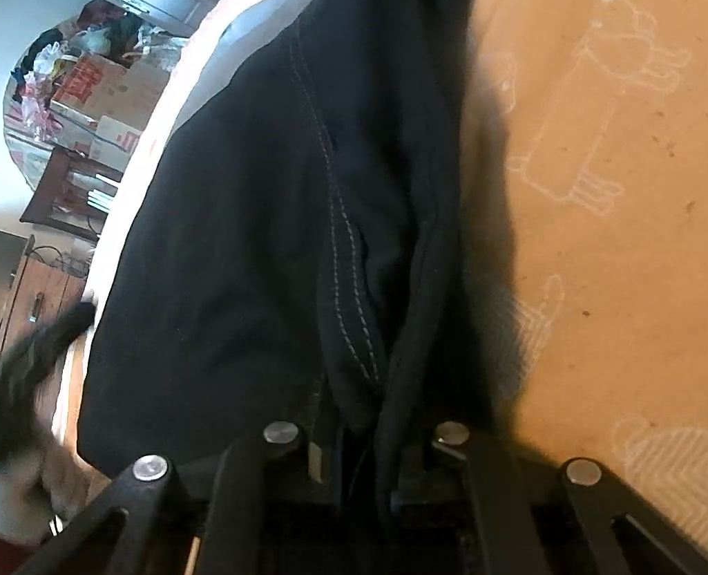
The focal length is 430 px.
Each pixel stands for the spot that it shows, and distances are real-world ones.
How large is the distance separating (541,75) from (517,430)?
94mm

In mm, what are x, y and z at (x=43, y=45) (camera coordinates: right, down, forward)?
(-1522, -1108, 1372)

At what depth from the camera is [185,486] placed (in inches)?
2.68

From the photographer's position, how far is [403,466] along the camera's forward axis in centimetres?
7.5

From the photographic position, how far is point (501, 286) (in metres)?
0.10

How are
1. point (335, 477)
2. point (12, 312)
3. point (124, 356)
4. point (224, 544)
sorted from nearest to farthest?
point (224, 544)
point (335, 477)
point (124, 356)
point (12, 312)

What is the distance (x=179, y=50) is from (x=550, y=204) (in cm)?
222.5

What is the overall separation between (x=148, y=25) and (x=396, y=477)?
2.41 meters

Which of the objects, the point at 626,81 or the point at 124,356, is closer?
the point at 626,81

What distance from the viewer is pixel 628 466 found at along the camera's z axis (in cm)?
6.5

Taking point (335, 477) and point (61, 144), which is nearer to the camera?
point (335, 477)

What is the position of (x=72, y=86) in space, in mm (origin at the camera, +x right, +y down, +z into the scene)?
(-1255, -842, 1404)

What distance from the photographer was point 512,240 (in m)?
0.10

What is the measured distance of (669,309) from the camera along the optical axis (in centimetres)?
6.7

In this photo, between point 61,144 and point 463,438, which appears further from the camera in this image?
point 61,144

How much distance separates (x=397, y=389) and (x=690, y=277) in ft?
0.21

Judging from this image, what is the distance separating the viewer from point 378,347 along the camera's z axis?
9.8cm

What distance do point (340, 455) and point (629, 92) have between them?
0.344 feet

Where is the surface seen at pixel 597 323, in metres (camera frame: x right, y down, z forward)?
(0.051, 0.008, 0.078)

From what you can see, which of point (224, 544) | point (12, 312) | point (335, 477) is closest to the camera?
point (224, 544)

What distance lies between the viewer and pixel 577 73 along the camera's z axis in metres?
0.09

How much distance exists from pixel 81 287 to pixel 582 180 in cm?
164.0

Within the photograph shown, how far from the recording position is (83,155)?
5.102 feet
